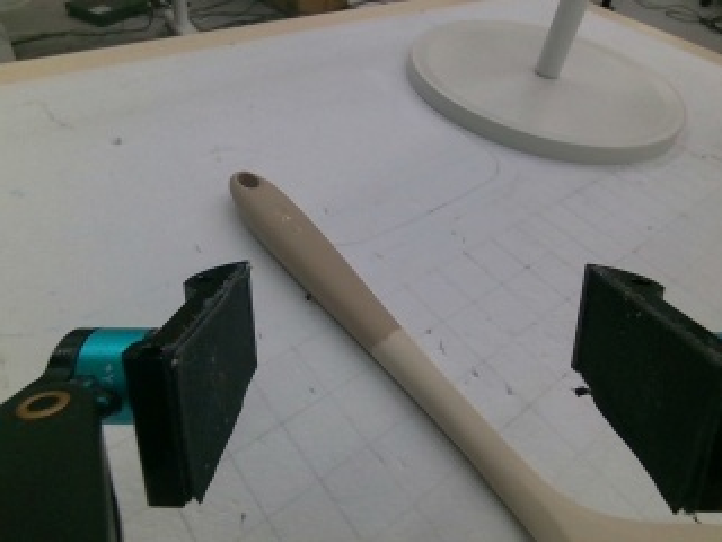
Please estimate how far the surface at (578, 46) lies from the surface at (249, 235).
approx. 14 inches
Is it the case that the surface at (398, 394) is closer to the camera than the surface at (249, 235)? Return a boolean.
true
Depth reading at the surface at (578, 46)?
approx. 16 inches
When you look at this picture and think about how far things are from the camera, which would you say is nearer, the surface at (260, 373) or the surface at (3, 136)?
the surface at (260, 373)
